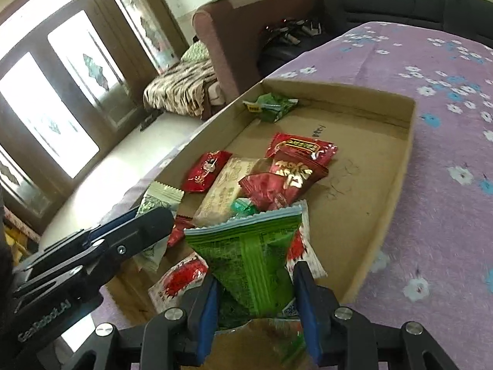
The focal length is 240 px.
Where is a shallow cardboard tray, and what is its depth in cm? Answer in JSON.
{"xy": [403, 164], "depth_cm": 14.9}
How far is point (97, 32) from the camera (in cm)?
170.9
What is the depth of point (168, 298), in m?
0.159
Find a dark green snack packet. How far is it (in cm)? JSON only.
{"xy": [256, 254], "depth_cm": 9.7}
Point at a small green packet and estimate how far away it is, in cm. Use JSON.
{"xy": [272, 104], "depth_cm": 26.2}
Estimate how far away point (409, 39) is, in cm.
36.1
